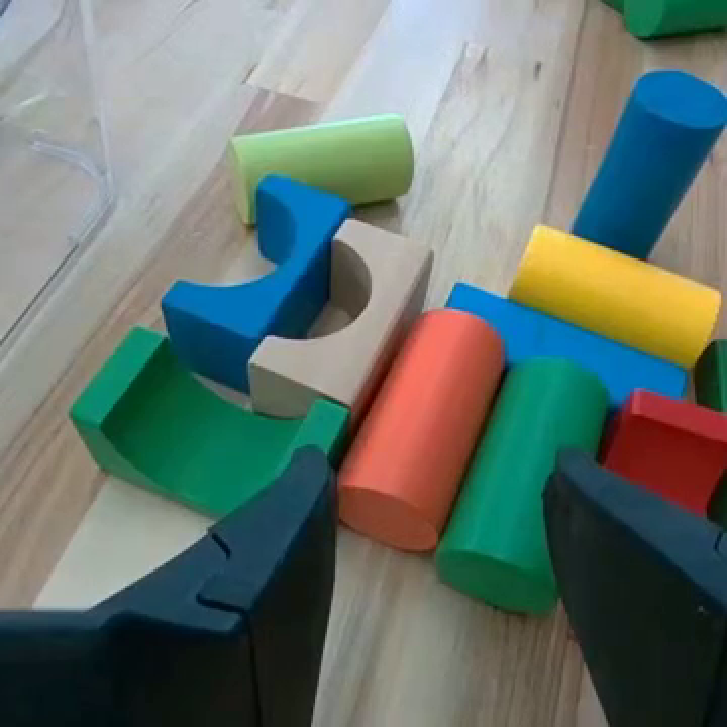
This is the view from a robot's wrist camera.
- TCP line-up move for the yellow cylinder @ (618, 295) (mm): right 63, up 8
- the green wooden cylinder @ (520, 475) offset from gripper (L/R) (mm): right 23
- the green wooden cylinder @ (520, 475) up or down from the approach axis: down
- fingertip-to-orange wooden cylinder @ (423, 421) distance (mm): 48
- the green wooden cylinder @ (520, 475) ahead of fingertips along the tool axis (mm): 39
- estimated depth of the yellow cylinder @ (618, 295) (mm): 200
